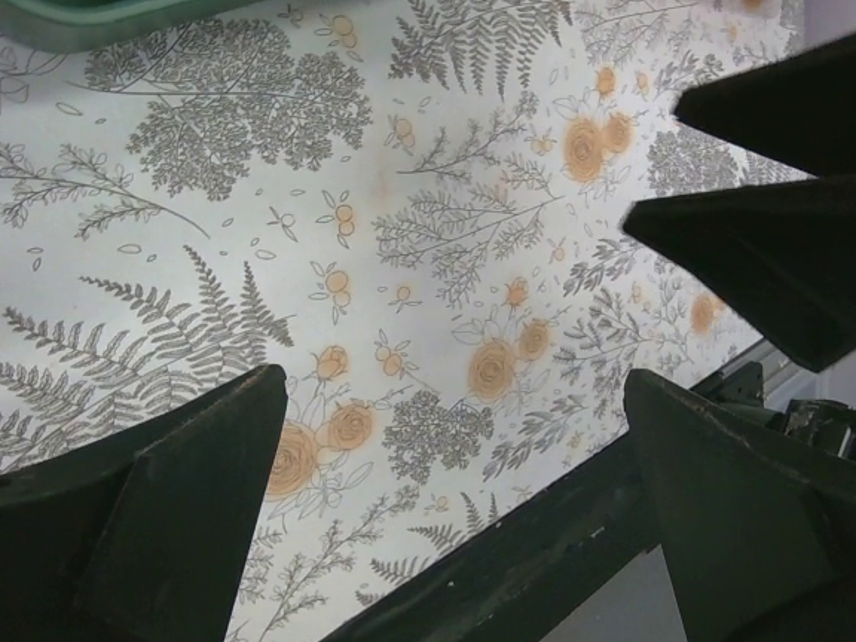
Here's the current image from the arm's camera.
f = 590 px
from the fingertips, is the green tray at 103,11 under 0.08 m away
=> No.
